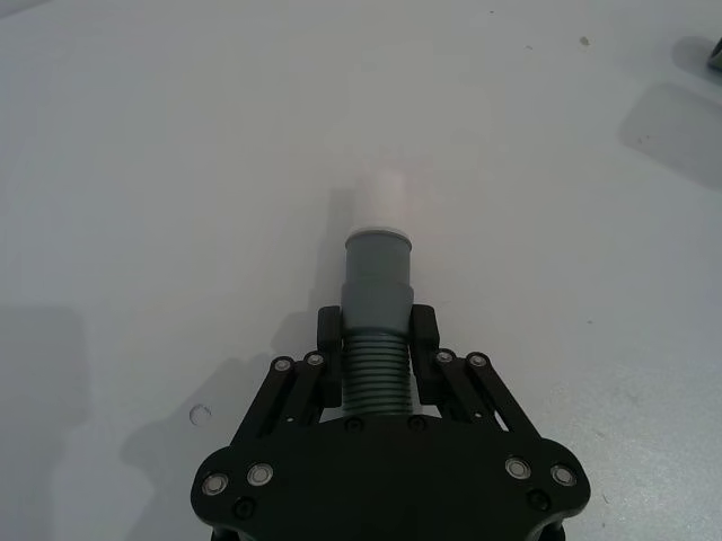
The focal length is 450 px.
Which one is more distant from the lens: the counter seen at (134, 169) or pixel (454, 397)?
counter seen at (134, 169)
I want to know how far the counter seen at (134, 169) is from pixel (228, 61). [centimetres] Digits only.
7.9
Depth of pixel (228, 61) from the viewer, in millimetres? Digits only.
238
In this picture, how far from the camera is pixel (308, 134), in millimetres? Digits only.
221
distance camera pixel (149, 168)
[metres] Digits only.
0.212
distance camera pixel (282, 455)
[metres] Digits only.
0.108
